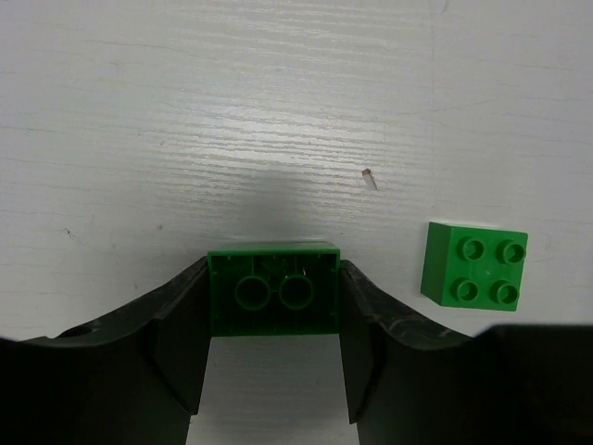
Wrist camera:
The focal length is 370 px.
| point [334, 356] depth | 6.2 inches |
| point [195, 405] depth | 4.6 inches |
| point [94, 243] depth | 5.9 inches |
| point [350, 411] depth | 4.5 inches |
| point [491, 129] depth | 6.0 inches |
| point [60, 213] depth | 5.8 inches |
